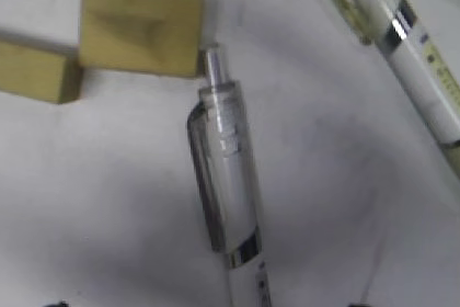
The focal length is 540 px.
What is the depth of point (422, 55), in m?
0.144
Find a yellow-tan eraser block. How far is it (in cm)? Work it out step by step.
Pixel: (134, 30)
Opposite edges: (80, 24), (201, 37)
Apparent size = √((201 − 80)² + (37 − 24)²) = 122 px
Real size ≈ 3.0 cm
Depth = focal length × real size / apparent size = 540 × 3.0 / 122 = 13.3 cm
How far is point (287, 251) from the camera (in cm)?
16.0
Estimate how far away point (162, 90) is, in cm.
14.9
